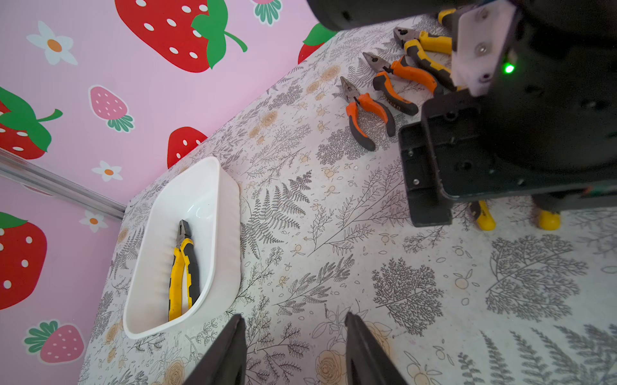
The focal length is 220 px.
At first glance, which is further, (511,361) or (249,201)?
(249,201)

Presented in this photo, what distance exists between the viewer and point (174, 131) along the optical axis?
1.794 ft

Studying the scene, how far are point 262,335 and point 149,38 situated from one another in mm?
533

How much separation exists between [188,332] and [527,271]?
0.376m

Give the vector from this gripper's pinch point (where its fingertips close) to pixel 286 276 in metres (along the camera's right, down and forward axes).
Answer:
(-0.018, 0.037, 0.167)

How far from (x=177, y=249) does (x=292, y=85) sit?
36.9 centimetres

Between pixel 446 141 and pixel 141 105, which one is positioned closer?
pixel 446 141

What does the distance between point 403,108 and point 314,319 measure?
0.855ft

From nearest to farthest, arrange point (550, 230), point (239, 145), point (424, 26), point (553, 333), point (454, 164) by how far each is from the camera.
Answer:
point (454, 164) → point (553, 333) → point (550, 230) → point (424, 26) → point (239, 145)

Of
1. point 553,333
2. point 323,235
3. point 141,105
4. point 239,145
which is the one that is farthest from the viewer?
point 141,105

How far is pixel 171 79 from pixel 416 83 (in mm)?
486

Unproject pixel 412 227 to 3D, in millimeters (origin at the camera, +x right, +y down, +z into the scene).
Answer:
(111, 26, 216)

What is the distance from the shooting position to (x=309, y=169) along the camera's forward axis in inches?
12.65

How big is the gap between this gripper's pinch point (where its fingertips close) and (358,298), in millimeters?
136

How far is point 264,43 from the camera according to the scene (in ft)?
1.551

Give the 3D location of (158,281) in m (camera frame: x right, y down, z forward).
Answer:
(-0.217, 0.116, 0.329)

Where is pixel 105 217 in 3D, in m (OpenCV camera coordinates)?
(-0.554, 0.046, 0.611)

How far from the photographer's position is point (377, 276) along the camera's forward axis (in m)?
0.212

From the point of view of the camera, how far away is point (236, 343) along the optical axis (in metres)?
0.079

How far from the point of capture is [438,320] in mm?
175

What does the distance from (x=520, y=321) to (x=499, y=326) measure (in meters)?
0.013

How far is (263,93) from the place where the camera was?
0.540 m

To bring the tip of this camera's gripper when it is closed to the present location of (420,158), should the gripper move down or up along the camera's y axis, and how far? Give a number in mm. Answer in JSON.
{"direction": "up", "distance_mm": 74}

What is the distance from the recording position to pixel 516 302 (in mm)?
157

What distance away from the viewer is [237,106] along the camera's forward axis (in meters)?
0.547

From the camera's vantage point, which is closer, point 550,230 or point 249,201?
point 550,230

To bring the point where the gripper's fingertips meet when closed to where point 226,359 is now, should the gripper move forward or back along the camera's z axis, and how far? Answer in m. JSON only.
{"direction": "back", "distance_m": 0.026}
